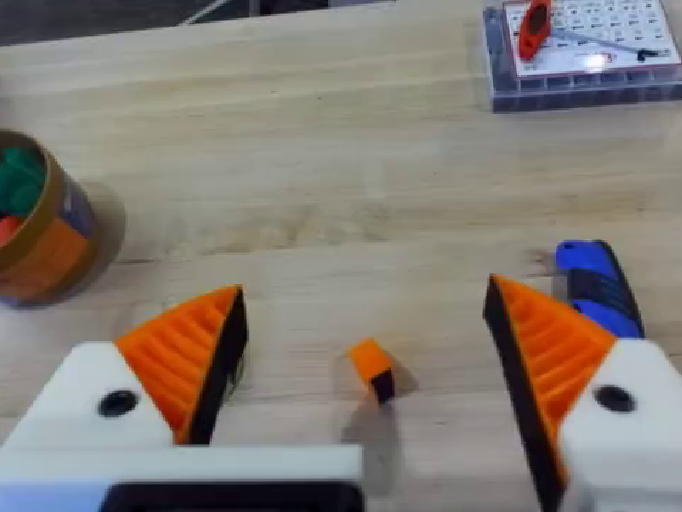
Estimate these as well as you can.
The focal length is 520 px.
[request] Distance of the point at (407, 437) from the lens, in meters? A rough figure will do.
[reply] Roughly 0.39 m from the viewpoint.
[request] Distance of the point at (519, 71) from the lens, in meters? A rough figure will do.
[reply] Roughly 0.47 m from the viewpoint.
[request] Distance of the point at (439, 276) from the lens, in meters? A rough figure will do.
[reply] Roughly 0.44 m from the viewpoint.
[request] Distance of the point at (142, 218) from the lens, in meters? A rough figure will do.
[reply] Roughly 0.51 m from the viewpoint.
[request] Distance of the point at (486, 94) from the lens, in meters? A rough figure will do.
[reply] Roughly 0.51 m from the viewpoint.
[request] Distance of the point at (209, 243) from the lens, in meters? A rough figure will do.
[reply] Roughly 0.49 m from the viewpoint.
